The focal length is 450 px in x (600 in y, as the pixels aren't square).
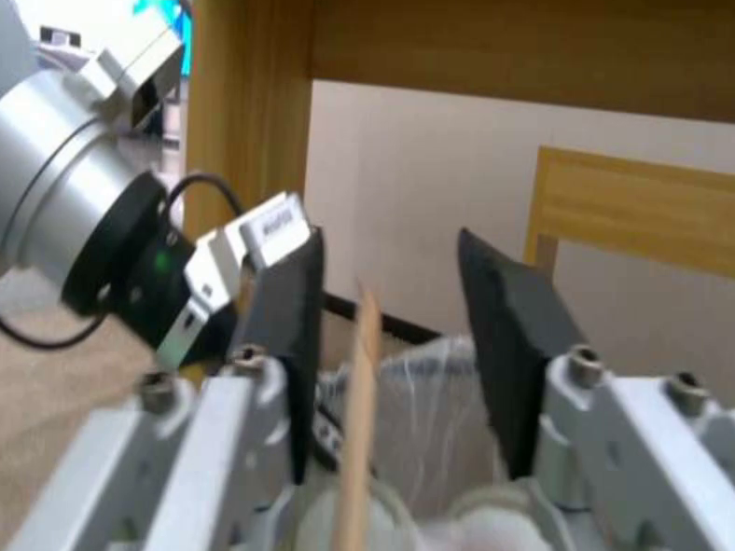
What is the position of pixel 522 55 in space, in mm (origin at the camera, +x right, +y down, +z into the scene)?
(315, -335, 914)

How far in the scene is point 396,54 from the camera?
1034mm

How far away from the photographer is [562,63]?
885 mm

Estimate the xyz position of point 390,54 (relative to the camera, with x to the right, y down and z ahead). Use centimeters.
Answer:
(5.3, -38.4, 104.1)

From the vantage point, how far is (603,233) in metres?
0.601

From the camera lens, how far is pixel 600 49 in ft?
2.794

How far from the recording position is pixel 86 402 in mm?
909

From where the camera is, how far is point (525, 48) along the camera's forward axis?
35.80 inches

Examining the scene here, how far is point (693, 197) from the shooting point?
1.821ft

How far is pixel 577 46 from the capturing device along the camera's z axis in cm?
86.8

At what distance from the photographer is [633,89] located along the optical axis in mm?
841

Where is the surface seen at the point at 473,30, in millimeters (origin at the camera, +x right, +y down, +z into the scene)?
(223, -389, 950)
